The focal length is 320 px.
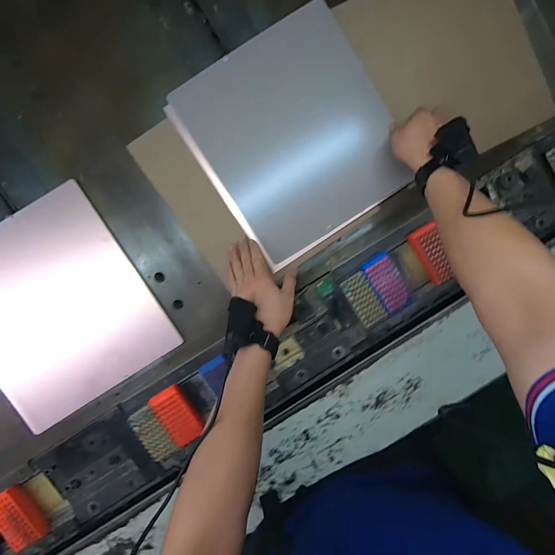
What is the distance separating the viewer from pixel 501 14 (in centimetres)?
54.2

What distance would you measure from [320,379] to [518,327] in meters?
0.395

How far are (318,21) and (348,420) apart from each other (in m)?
0.718

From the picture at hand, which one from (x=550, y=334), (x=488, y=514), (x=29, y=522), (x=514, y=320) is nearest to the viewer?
(x=550, y=334)

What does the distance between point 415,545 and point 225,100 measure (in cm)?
85.0

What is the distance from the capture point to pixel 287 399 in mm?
640

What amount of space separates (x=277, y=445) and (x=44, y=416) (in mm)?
451

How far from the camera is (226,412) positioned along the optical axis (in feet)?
1.363

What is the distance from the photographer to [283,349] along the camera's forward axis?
24.82 inches

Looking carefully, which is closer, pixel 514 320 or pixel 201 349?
pixel 514 320

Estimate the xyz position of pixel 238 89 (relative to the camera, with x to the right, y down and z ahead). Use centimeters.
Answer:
(-7.2, -34.8, 56.4)

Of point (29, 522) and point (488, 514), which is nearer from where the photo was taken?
point (488, 514)

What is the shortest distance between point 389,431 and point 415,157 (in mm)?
490

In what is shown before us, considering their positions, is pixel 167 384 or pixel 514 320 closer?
pixel 514 320

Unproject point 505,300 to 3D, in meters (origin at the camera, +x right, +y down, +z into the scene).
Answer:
(0.229, 0.022, 0.318)

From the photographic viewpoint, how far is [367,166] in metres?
0.640

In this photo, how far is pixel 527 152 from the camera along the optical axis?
1.995ft

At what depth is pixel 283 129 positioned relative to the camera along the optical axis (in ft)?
2.037

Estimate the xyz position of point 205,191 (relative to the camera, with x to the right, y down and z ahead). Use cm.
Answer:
(-14.6, -17.7, 63.7)

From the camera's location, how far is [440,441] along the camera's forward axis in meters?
0.615

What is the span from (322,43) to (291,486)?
81.4cm

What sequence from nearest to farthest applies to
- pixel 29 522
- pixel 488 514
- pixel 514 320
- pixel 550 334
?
pixel 550 334, pixel 514 320, pixel 488 514, pixel 29 522

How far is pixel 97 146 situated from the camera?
0.566 m
